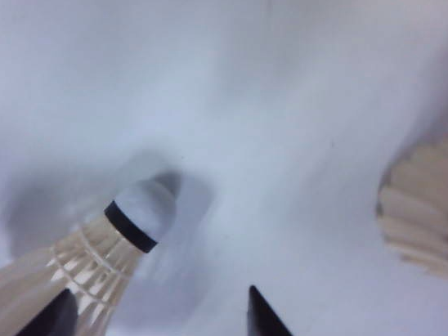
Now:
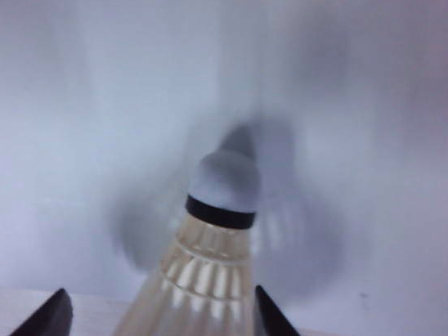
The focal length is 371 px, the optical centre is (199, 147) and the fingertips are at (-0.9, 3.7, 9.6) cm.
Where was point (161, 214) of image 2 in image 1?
[65, 214]
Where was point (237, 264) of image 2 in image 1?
[121, 276]
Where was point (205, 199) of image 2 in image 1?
[134, 219]
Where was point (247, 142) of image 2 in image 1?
[175, 185]
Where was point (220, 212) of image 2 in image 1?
[136, 232]
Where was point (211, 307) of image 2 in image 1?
[82, 298]
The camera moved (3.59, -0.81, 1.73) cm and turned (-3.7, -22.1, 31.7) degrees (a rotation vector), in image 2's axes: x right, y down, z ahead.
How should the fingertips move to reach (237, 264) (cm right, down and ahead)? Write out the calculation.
Same point in image 1: (121, 276)
Lens distortion: small
With the camera's turn undone = (121, 276) rotated by (3.7, 22.1, -31.7) degrees = (333, 236)
Parallax in x = 333 − 237 = 96 px
Pixels from centre = 333 − 199 = 134 px
Depth = (focal length × move right − pixels from centre × move ahead) ÷ parallax = (371 × 3.59 − 134 × 1.73) ÷ 96 = (1331.89 − 231.82) ÷ 96 = 1100.07 ÷ 96 = 11.5 cm
Right of the camera = (x − centre x) × depth ÷ focal length = (237 − 199) × 11.5 ÷ 371 = 1.2 cm
Down from the camera = (y − centre y) × depth ÷ focal length = (264 − 147) × 11.5 ÷ 371 = 3.6 cm
Offset = (right, down, depth) − fingertips = (1.2, 3.6, 11.5) − (-0.9, 3.7, 9.6) = (2.1, -0.1, 1.9) cm
Is that point where the fingertips would close? no
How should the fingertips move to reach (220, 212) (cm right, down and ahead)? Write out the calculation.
Same point in image 1: (136, 232)
Lens distortion: small
With the camera's turn undone = (136, 232) rotated by (3.7, 22.1, -31.7) degrees = (323, 191)
Parallax in x = 323 − 220 = 103 px
Pixels from centre = 323 − 199 = 124 px
Depth = (focal length × move right − pixels from centre × move ahead) ÷ parallax = (371 × 3.59 − 124 × 1.73) ÷ 103 = (1331.89 − 214.52) ÷ 103 = 1117.37 ÷ 103 = 10.8 cm
Right of the camera = (x − centre x) × depth ÷ focal length = (220 − 199) × 10.8 ÷ 371 = 0.6 cm
Down from the camera = (y − centre y) × depth ÷ focal length = (212 − 147) × 10.8 ÷ 371 = 1.9 cm
Offset = (right, down, depth) − fingertips = (0.6, 1.9, 10.8) − (-0.9, 3.7, 9.6) = (1.5, -1.8, 1.2) cm
Is that point where the fingertips would close? no
